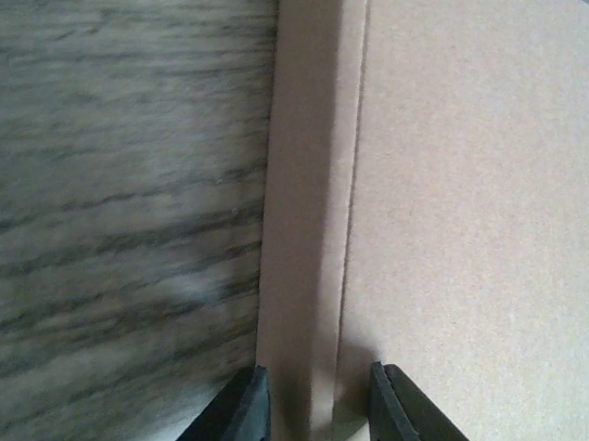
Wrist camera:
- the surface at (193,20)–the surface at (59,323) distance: 7.2 centimetres.
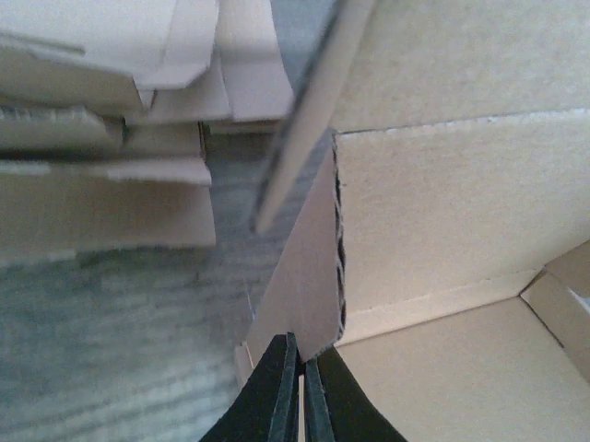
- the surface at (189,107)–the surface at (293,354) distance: 15.8 centimetres.
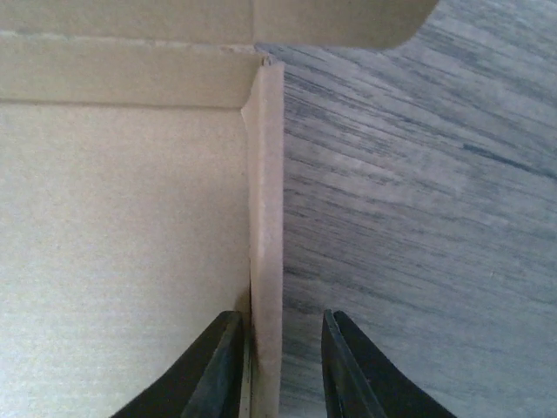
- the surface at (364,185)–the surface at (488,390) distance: 7.7 centimetres.
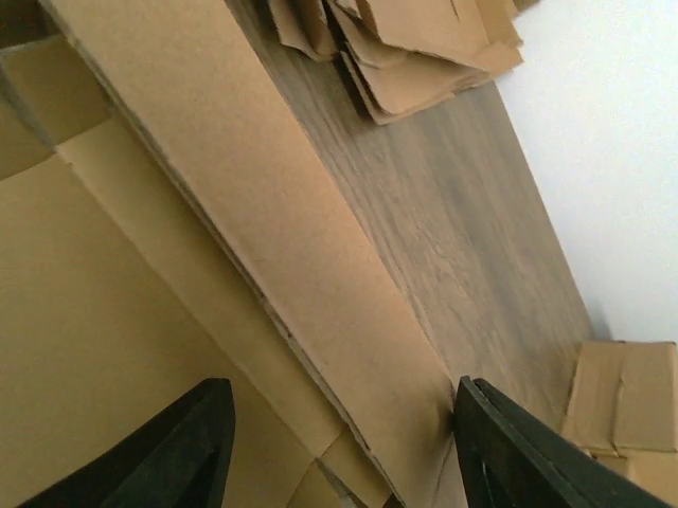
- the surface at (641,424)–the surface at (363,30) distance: 48.0 centimetres.
